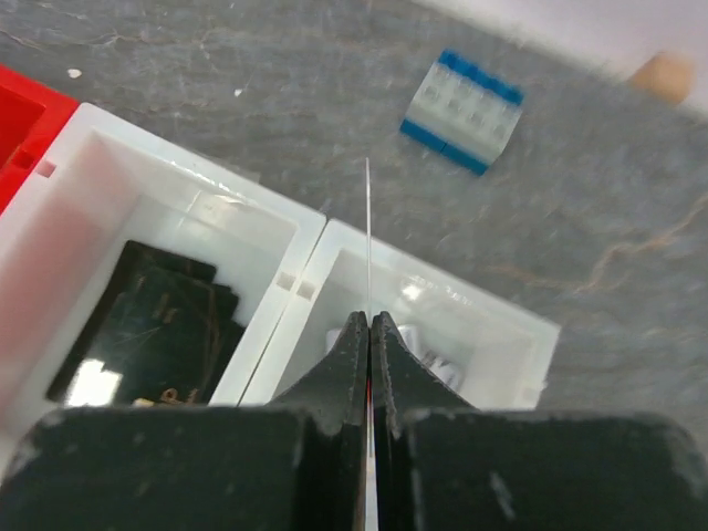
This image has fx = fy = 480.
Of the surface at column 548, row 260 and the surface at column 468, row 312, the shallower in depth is the surface at column 468, row 312.
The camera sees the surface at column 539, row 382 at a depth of 21.5 cm.
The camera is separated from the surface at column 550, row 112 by 34.2 cm.
